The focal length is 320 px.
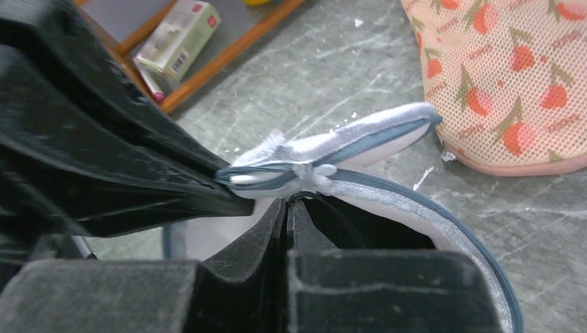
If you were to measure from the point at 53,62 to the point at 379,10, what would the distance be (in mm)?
389

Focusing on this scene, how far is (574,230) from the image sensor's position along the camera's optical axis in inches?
9.79

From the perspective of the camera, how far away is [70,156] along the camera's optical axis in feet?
0.328

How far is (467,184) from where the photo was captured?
288 millimetres

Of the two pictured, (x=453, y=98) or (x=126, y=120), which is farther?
(x=453, y=98)

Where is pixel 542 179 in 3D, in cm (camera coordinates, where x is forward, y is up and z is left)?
(26.9, -1.2, -21.8)

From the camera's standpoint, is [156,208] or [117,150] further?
[156,208]

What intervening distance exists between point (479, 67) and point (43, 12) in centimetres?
31.5

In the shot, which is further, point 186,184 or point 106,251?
point 106,251

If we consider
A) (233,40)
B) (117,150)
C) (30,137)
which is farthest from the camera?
(233,40)

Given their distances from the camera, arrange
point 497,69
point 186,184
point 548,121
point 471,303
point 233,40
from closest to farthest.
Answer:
point 471,303 < point 186,184 < point 548,121 < point 497,69 < point 233,40

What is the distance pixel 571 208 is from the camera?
255 millimetres

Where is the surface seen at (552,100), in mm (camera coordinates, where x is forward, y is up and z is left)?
(252, 54, -212)

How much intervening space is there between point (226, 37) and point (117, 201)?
1.212 feet

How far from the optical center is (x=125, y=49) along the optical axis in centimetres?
47.5

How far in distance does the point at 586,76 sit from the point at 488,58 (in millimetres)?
73

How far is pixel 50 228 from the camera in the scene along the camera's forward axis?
0.138 m

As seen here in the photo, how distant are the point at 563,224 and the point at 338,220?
0.737ft

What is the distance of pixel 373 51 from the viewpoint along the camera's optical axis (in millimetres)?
378

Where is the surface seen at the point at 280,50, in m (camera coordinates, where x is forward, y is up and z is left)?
(0.427, 0.155, 0.017)

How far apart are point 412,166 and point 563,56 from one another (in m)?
0.150

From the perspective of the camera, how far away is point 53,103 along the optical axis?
9.6 cm

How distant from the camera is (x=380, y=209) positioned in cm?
14.4
